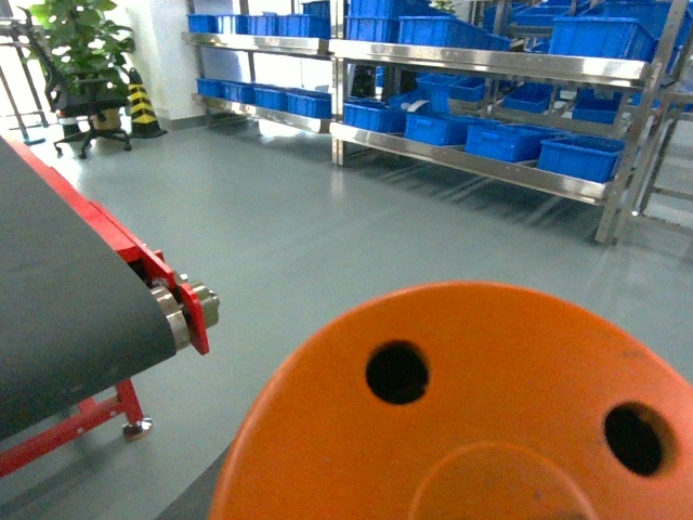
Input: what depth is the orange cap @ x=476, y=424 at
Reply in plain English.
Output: Roughly 8.1cm.
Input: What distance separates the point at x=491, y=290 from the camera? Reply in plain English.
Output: Approximately 9.9cm.
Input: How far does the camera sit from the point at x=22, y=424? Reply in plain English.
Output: Looks like 42.2cm.
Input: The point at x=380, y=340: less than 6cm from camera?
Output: No
